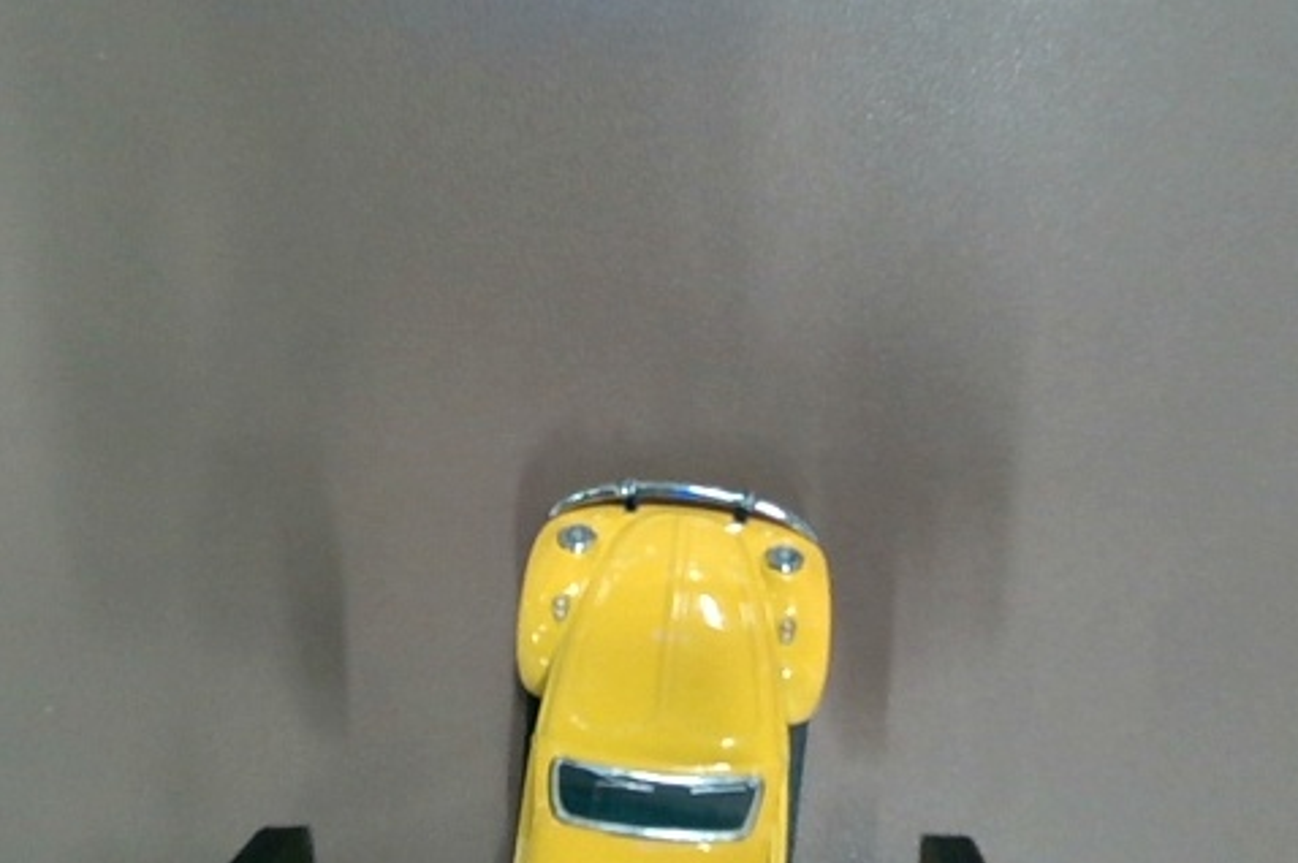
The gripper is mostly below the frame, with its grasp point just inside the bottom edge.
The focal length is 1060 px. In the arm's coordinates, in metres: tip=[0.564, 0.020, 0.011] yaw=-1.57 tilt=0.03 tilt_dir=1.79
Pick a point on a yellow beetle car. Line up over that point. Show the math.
Yellow beetle car: pixel (658, 829)
Where the gripper would land: (627, 858)
Error right in the image ≈ 0.006 m
Error up in the image ≈ 0.013 m
Image right, in the arm's axes = (cos(yaw), sin(yaw)) = (cos(-1.57), sin(-1.57)) = (0.001, -1.000)
Image up, in the arm's axes = (-sin(yaw), cos(yaw)) = (1.000, 0.001)
Move = error right × image right + error up × image up = 0.006 × (0.001, -1.000) + 0.013 × (1.000, 0.001) = (0.013, -0.006) m
New position = tip + move = (0.564, 0.020) + (0.013, -0.006) = (0.577, 0.014) m
Length of the move = √(0.013² + (-0.006)²) = 0.014 m
Lined up before moving (within 0.02 m)? 0.014 < 0.02, so yes
